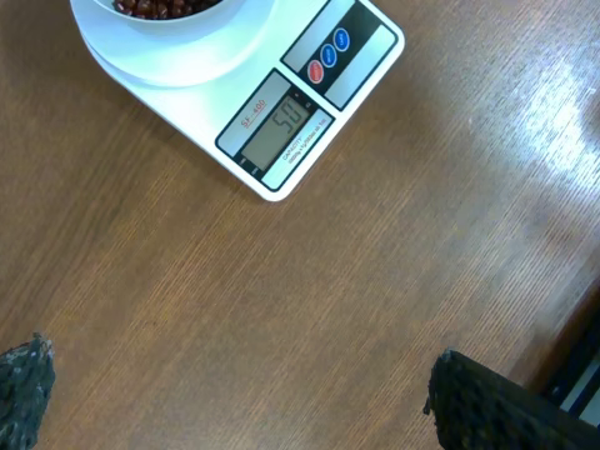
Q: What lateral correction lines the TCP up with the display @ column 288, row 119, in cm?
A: Relative to the jaws, the side-to-side position of the display @ column 288, row 119 is 2.8 centimetres right.
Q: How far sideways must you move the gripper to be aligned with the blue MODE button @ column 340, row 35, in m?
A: I need to move sideways to line up with the blue MODE button @ column 340, row 35, and the move is 0.065 metres right.
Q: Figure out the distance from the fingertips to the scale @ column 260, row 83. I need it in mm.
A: From the end effector fingertips to the scale @ column 260, row 83 it is 226 millimetres.
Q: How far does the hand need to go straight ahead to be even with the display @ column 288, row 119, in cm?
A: For the fingertips to be even with the display @ column 288, row 119, the arm must advance 21.4 centimetres.
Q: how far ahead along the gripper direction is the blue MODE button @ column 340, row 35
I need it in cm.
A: The blue MODE button @ column 340, row 35 lies ahead of the gripper tips, along the gripper axis, by 24.1 centimetres.
